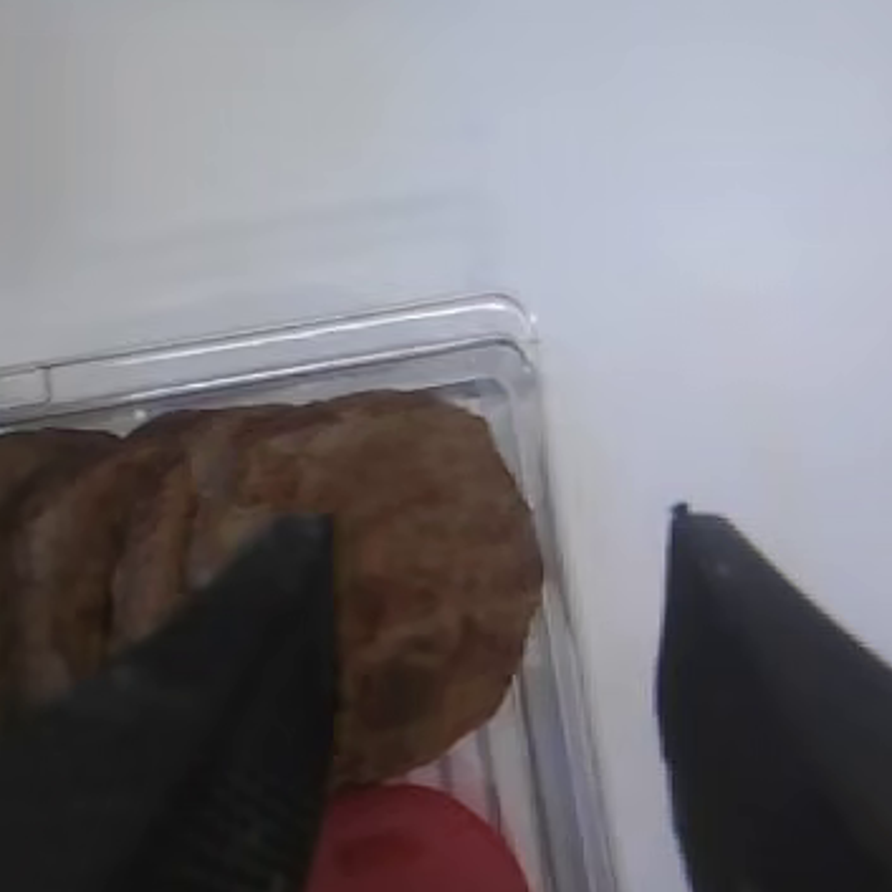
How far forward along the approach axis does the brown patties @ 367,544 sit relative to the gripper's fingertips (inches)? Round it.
6 inches.

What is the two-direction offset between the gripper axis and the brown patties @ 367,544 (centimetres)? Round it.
Left by 3 centimetres and down by 7 centimetres.

